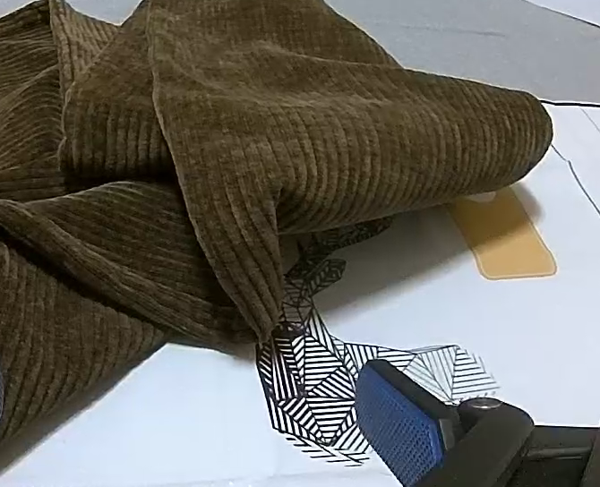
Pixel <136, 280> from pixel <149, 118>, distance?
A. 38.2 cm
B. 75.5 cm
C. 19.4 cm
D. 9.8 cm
D. 9.8 cm
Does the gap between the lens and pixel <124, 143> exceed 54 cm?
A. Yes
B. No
B. No
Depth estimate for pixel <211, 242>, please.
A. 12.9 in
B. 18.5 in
A. 12.9 in
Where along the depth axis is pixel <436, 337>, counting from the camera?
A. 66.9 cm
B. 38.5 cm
B. 38.5 cm
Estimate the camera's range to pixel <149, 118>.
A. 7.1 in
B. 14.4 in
B. 14.4 in
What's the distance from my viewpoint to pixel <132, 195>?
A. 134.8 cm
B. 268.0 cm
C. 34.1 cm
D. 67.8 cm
C. 34.1 cm
